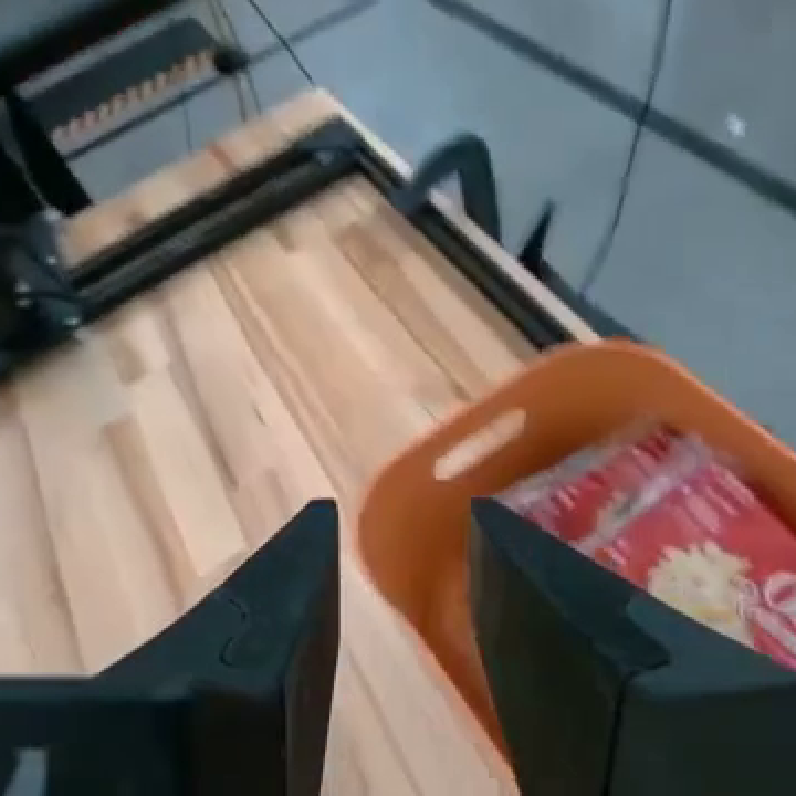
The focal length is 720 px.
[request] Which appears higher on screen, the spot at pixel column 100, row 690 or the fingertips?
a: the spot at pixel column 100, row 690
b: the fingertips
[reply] b
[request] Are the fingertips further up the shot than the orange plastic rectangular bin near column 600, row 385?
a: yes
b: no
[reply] b
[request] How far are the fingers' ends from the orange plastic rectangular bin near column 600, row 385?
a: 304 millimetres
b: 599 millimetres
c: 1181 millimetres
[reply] a
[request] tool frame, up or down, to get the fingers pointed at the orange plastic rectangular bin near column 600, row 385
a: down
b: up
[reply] a
